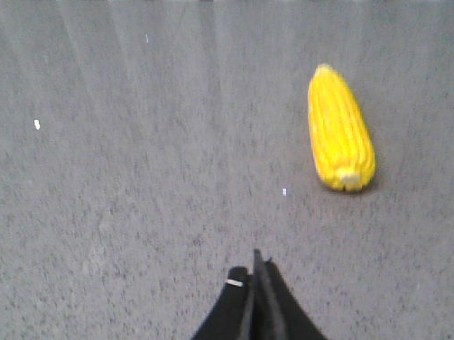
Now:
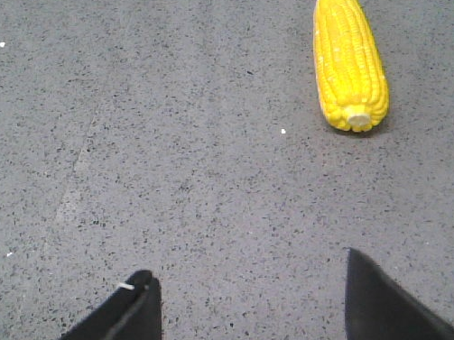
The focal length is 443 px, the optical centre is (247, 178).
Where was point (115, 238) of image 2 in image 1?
[135, 287]
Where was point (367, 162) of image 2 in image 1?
[360, 216]
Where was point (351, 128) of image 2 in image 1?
[344, 187]
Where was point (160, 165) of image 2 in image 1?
[174, 222]
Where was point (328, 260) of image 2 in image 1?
[327, 303]
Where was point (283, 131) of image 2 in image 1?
[284, 191]
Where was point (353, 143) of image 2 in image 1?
[347, 200]
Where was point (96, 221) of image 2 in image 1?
[117, 272]
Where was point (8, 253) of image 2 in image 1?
[39, 303]
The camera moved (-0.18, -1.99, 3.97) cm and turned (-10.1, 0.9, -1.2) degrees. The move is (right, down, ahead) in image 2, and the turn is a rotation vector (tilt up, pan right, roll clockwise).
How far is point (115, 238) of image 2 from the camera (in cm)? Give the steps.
Same point in image 1: (135, 287)
Lens distortion: small
With the camera's turn undone = (135, 287) rotated by (10.1, -0.9, 1.2) degrees = (129, 205)
Disparity in y = 205 − 238 = -33 px
Pixels from centre = 205 − 178 = 27 px
Depth = (focal length × move down − pixels from centre × move ahead) ÷ disparity = (443 × (-1.99) − 27 × 3.97) ÷ (-33) = (-881.57 − 107.19) ÷ (-33) = -988.76 ÷ (-33) = 30.0 cm
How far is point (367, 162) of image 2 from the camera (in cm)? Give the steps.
Same point in image 1: (360, 216)
Lens distortion: small
With the camera's turn undone = (360, 216) rotated by (10.1, -0.9, 1.2) degrees = (353, 140)
Disparity in y = 140 − 162 = -22 px
Pixels from centre = 140 − 178 = -38 px
Depth = (focal length × move down − pixels from centre × move ahead) ÷ disparity = (443 × (-1.99) − (-38) × 3.97) ÷ (-22) = (-881.57 − (-150.86)) ÷ (-22) = -730.71 ÷ (-22) = 33.2 cm
